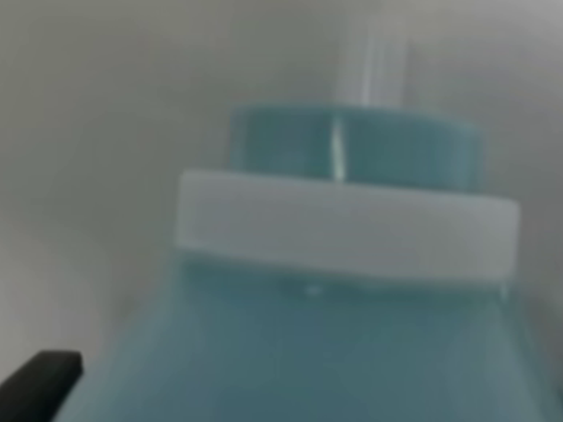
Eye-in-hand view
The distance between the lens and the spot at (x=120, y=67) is 6in.
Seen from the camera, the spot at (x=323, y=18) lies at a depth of 5in.
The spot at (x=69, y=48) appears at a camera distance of 6in.
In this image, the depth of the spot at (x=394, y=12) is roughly 5in.
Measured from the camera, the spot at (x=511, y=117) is 5in away.
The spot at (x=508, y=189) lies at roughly 5in from the camera.
